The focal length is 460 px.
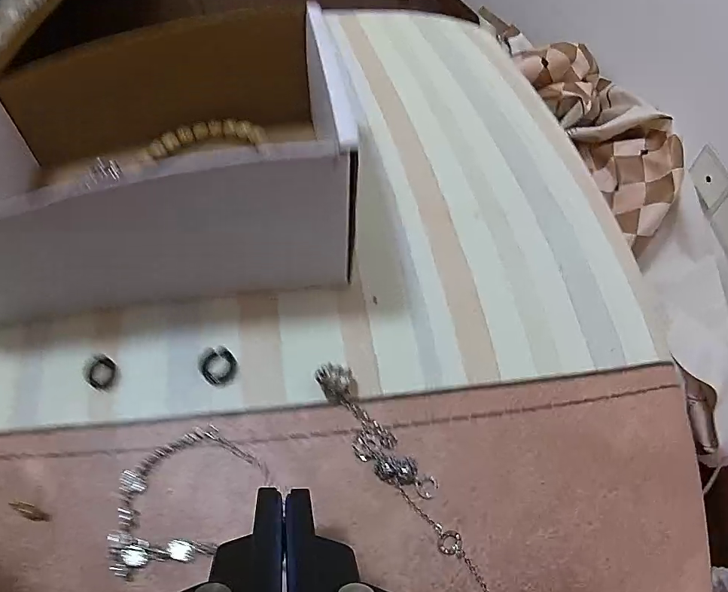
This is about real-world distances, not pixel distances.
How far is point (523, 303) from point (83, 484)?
190mm

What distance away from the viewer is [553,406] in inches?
6.55

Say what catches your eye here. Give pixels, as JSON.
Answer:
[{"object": "silver bracelet", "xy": [166, 512]}]

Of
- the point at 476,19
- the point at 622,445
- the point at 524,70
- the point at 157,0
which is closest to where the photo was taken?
the point at 622,445

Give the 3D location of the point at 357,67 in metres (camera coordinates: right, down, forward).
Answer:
(0.001, -0.156, 0.289)

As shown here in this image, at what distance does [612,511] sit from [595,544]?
0.015 metres

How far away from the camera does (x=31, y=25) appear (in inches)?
26.50

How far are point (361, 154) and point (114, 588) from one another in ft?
0.738

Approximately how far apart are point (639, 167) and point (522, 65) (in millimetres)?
227

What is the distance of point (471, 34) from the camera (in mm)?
340

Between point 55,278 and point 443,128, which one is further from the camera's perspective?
point 443,128

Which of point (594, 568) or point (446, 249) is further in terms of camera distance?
point (446, 249)

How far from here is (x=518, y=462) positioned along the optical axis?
15.3 cm

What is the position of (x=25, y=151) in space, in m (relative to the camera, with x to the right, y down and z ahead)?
(-0.188, -0.096, 0.210)

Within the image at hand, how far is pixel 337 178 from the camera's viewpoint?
0.452ft

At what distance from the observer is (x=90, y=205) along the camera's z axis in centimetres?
12.6

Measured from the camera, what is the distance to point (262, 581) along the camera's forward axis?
7.0 cm

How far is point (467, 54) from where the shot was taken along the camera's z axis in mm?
315
